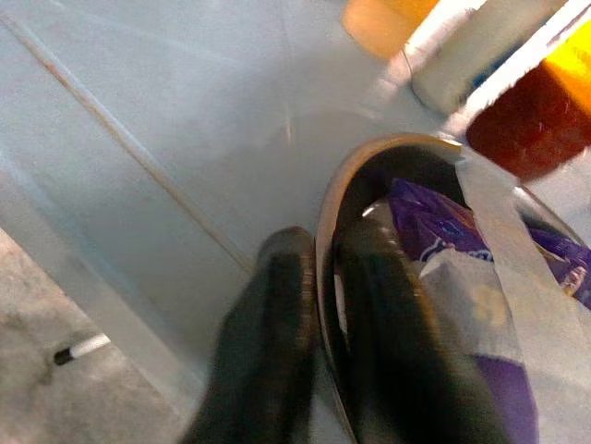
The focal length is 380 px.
hey which is further back, pixel (x=60, y=64) or pixel (x=259, y=136)
Pixel (x=259, y=136).

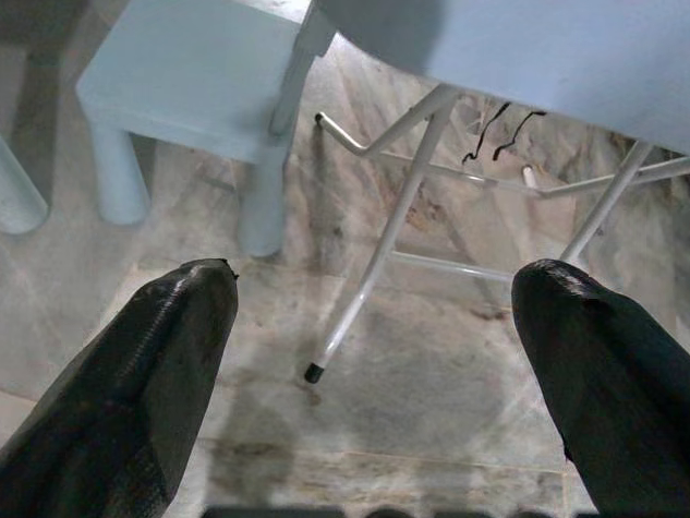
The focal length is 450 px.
hey which is further back, pixel (x=9, y=56) or pixel (x=645, y=274)
Pixel (x=645, y=274).

